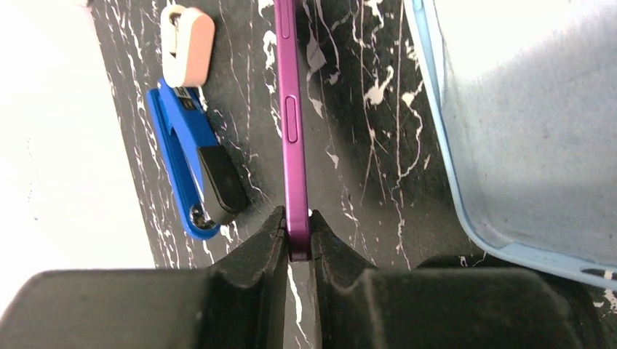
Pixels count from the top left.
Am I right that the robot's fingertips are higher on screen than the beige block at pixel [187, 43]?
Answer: no
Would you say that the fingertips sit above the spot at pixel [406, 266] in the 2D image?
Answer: yes
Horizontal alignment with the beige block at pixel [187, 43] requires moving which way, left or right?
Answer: left
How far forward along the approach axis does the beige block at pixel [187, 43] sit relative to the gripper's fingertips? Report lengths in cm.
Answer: 15.5 centimeters
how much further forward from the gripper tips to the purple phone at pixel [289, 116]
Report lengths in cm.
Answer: 0.9 centimeters
